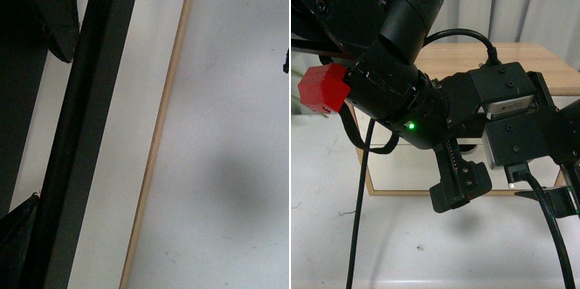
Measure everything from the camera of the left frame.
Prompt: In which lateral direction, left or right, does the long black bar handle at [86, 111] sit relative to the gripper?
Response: left

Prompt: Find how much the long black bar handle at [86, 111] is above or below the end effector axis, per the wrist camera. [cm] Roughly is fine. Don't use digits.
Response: up by three centimetres

